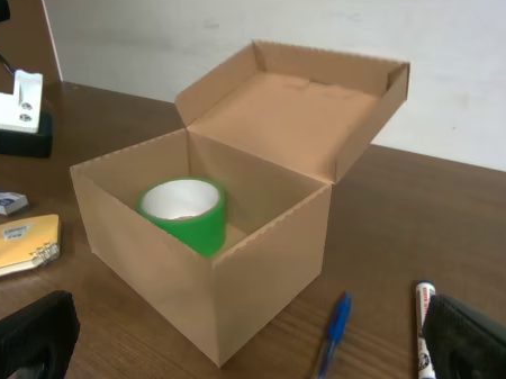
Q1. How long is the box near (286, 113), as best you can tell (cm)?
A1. ~32.2 centimetres

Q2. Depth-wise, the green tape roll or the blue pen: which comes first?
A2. The blue pen

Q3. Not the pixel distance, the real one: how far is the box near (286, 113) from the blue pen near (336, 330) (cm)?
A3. ~22.8 centimetres

